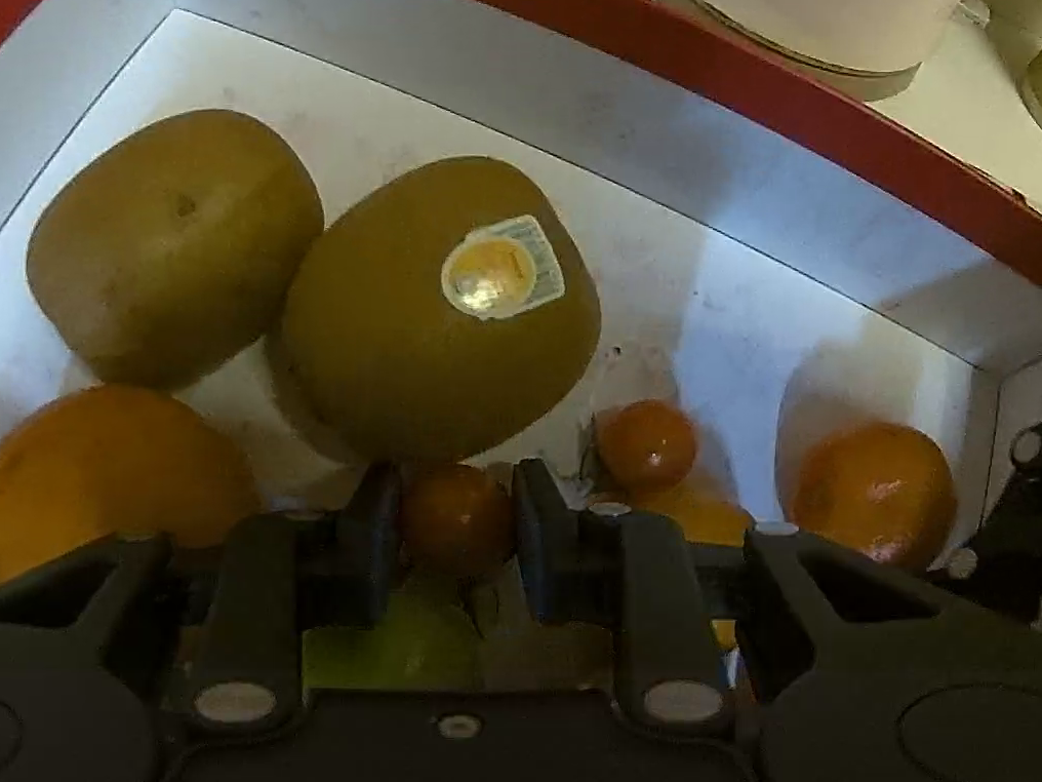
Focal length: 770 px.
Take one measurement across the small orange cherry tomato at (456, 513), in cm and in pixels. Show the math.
Physical span: about 2.4 cm
Edges: (456, 464), (456, 582)
Span in pixels = 582 - 464 = 118 px
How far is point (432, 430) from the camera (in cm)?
14.8
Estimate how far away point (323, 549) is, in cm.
10.1
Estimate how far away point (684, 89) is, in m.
0.173
